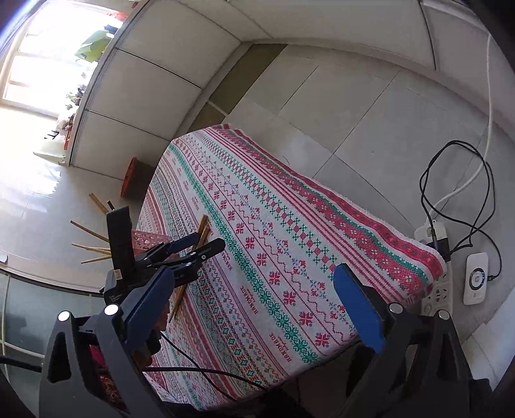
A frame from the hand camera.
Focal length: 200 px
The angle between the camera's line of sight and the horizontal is 45°.
